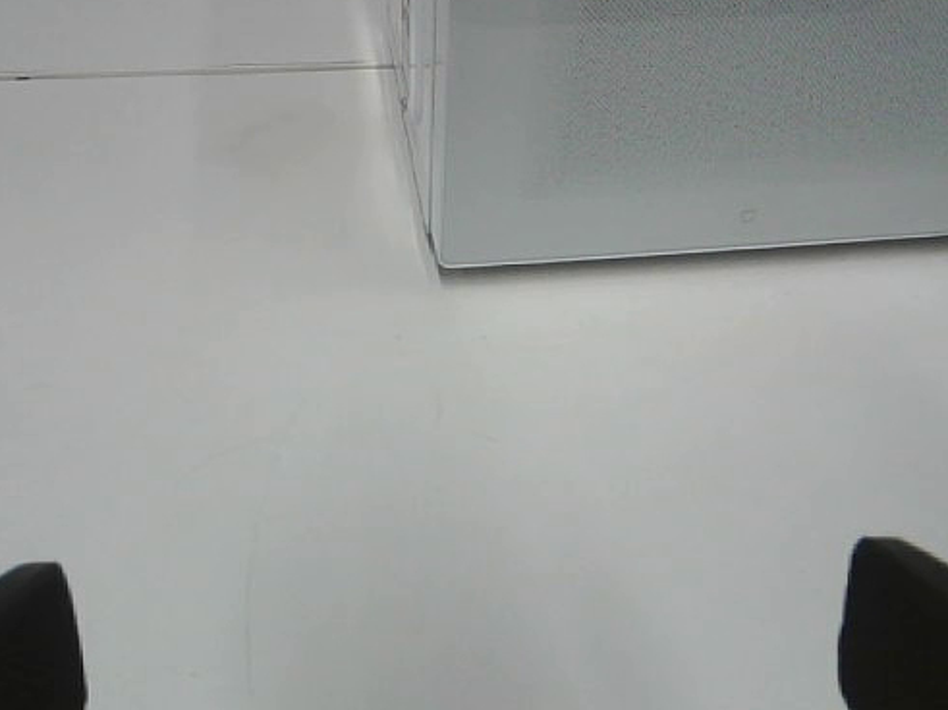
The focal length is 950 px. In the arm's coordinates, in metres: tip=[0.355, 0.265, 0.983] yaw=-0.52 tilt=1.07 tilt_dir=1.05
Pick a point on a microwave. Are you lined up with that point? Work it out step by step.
Microwave: at (613, 99)
Going straight down, the gripper lands: below the picture
Error right in the picture ≈ 0.065 m
Error up in the picture ≈ 0.267 m
Picture right, in the arm's axes = (cos(yaw), sin(yaw)) = (cos(-0.52), sin(-0.52)) = (0.868, -0.497)
Picture up, in the arm's axes = (-sin(yaw), cos(yaw)) = (0.497, 0.868)
Move = error right * picture right + error up * picture up = 0.065 * (0.868, -0.497) + 0.267 * (0.497, 0.868) = (0.189, 0.199) m
Goal = tip + move = (0.355, 0.265) + (0.189, 0.199) = (0.544, 0.464) m
Length of the move = sqrt(0.189^2 + 0.199^2) = 0.274 m
Lined up (within 0.02 m)? 0.274 >= 0.02, so no
